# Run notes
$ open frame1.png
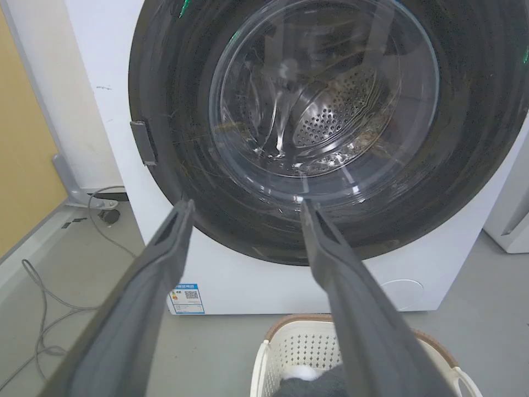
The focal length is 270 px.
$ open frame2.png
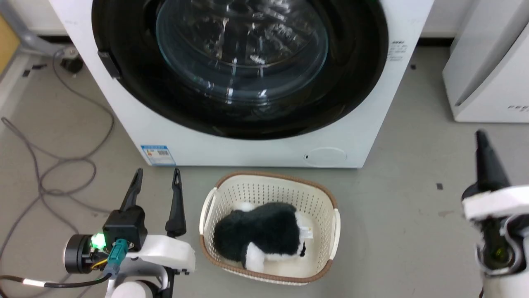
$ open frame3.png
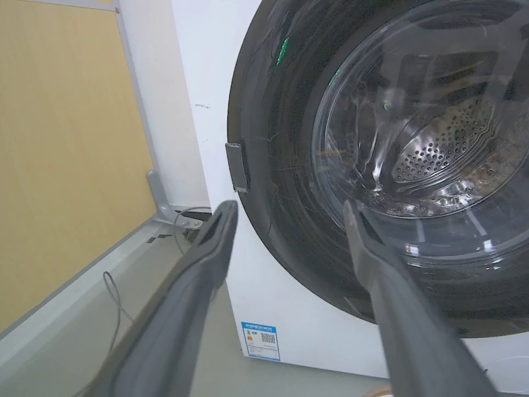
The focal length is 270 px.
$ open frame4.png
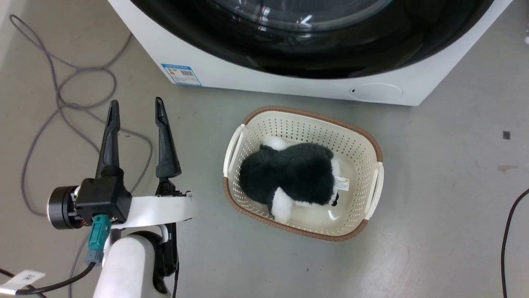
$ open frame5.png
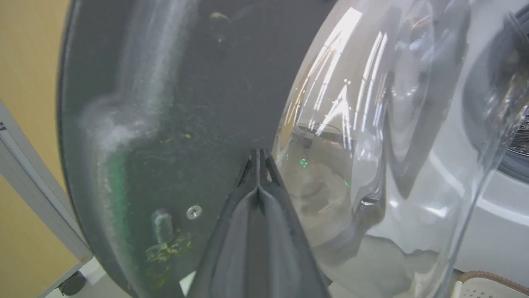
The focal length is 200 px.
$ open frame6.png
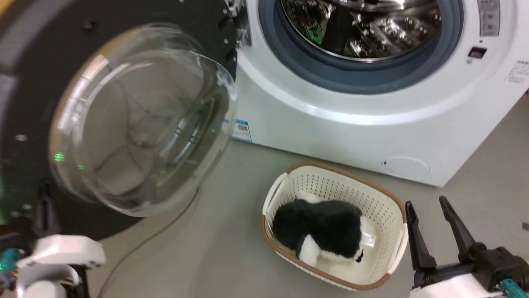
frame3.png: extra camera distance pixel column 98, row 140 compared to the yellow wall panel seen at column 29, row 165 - 155 mm
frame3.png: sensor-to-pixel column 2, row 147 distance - 630 mm
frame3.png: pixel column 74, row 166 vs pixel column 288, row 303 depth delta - 333 mm
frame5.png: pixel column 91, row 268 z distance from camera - 689 mm
